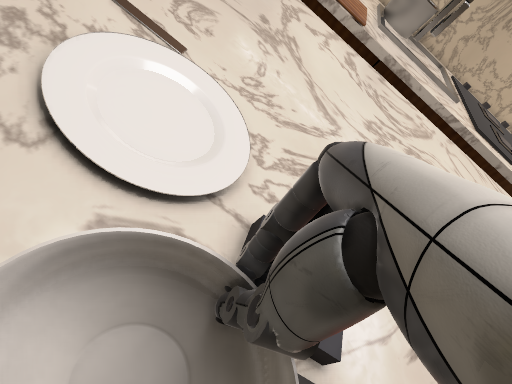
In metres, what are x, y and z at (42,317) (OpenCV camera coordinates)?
(-0.117, 0.069, 0.174)

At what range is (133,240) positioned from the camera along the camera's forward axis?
0.16 m

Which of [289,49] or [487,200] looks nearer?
[487,200]

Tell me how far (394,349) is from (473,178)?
1024mm

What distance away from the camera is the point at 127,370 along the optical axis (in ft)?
0.61

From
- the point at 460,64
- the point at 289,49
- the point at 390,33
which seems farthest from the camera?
the point at 460,64

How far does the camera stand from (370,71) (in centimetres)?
118.5

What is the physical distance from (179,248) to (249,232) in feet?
0.84

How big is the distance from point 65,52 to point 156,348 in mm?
372

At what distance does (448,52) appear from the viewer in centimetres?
211.0

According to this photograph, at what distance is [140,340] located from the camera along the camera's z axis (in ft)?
0.62

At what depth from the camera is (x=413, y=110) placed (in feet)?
4.08

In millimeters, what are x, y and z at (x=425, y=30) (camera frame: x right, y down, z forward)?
(971, -926, 1815)

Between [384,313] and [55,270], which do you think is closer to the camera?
[55,270]

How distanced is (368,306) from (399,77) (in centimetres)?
154.1

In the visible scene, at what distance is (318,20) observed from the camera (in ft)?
3.77

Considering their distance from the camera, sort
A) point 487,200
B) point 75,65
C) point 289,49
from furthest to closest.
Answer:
point 289,49, point 75,65, point 487,200

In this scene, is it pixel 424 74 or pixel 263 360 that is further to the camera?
pixel 424 74

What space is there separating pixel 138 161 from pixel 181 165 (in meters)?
0.06

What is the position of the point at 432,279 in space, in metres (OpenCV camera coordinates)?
(0.034, 0.017, 0.060)

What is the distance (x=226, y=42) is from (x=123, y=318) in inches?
24.28

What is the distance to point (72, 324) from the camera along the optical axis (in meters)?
0.18

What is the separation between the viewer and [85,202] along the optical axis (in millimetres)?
320
